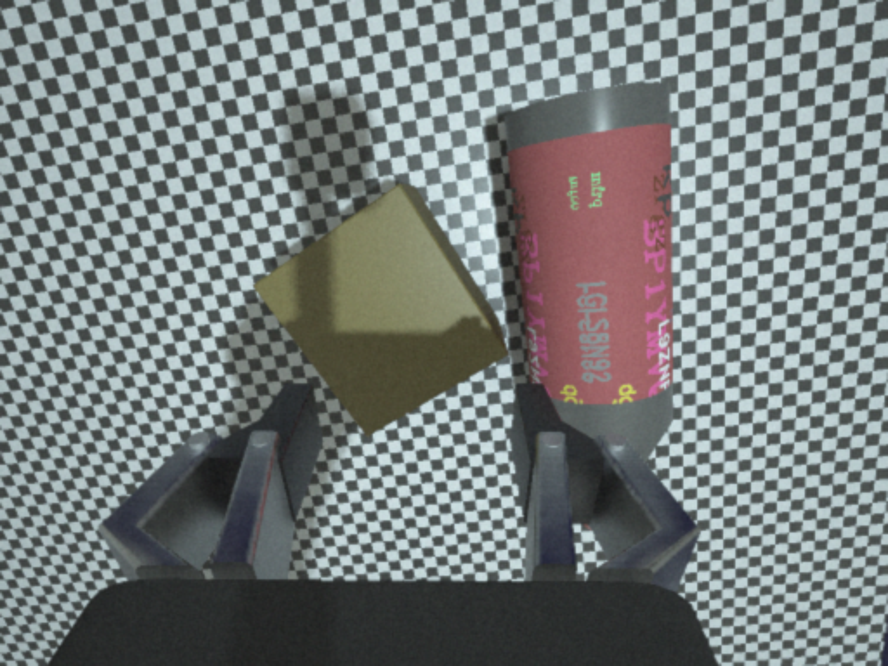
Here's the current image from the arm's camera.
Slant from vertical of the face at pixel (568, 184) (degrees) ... 63
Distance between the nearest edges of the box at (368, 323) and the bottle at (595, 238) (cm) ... 1.1
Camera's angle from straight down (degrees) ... 17
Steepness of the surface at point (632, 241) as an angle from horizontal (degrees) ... 13
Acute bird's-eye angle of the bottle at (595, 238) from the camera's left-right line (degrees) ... 82
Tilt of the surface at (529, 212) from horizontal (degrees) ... 60
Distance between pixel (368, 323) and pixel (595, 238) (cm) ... 10.2
